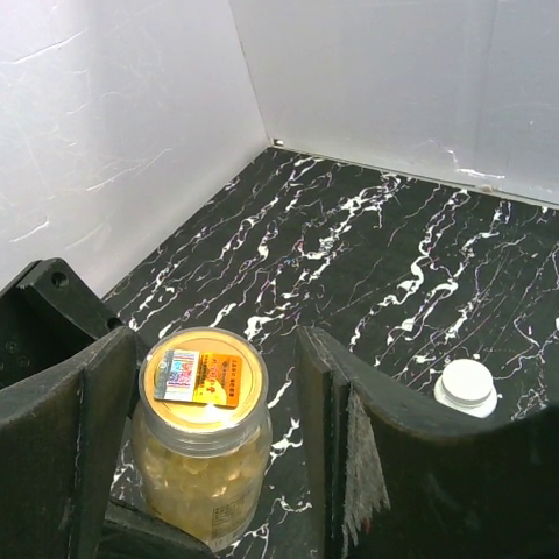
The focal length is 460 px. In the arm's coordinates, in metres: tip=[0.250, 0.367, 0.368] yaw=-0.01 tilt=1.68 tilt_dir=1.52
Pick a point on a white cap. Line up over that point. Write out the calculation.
White cap: at (465, 389)
Going straight down, the gripper lands at: (215, 336)
Offset right in the picture ≈ 0.127 m
Offset up in the picture ≈ 0.110 m, ignoring height (the point only appears below the landing spot because of the viewpoint)
Picture right, in the arm's axes = (cos(yaw), sin(yaw)) = (cos(-0.01), sin(-0.01)) = (1.000, -0.010)
Picture up, in the arm's axes = (-sin(yaw), cos(yaw)) = (0.010, 1.000)
Move = offset right · picture right + offset up · picture up = 0.127 · (1.000, -0.010) + 0.110 · (0.010, 1.000) = (0.128, 0.109) m
New position = tip + move = (0.250, 0.367) + (0.128, 0.109) = (0.378, 0.476) m
Length of the move = √(0.128² + 0.109²) = 0.168 m
Lined up before the move (within 0.02 m)? 0.168 ≥ 0.02, so no
